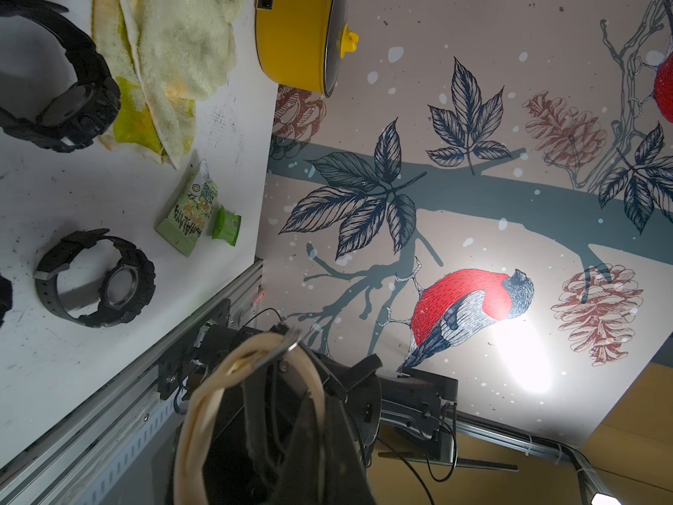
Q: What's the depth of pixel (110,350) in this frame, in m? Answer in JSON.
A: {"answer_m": 0.287}
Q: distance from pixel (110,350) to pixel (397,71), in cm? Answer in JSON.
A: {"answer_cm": 68.5}
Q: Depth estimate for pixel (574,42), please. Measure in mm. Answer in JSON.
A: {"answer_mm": 584}
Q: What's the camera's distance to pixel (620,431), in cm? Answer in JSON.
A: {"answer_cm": 91.8}
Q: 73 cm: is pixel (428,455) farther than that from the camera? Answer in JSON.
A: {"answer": false}
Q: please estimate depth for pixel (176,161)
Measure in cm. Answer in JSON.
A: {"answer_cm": 29.0}
